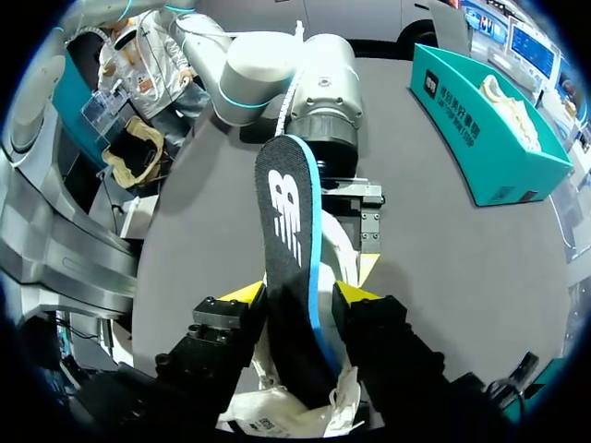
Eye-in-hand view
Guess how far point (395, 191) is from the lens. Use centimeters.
26.2 centimeters
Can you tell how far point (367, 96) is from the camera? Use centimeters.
38.8 centimeters
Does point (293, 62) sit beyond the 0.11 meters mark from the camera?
yes
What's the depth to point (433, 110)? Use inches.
12.0 inches
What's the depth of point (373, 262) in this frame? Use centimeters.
18.3 centimeters
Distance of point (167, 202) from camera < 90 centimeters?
yes
